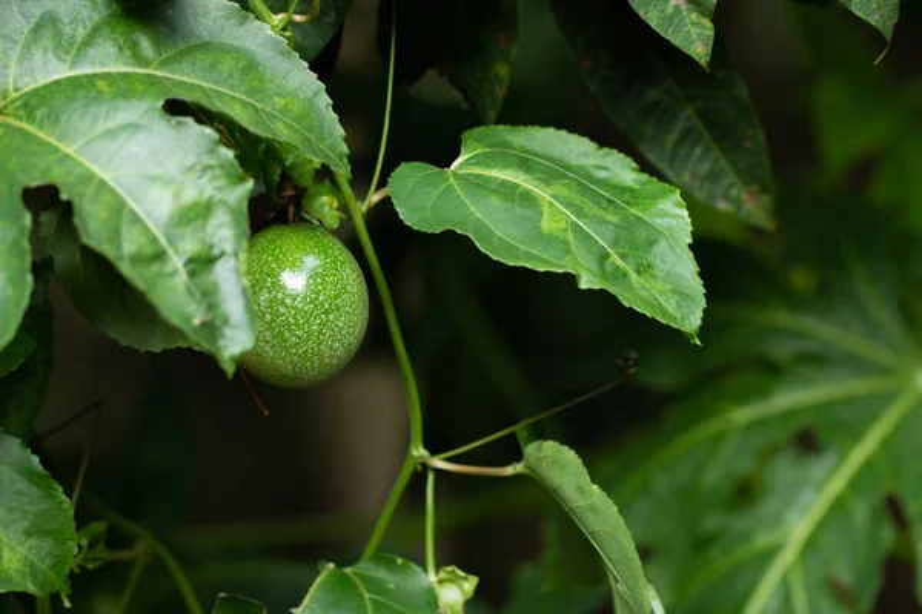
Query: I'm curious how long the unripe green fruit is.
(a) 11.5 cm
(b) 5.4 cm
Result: (b)
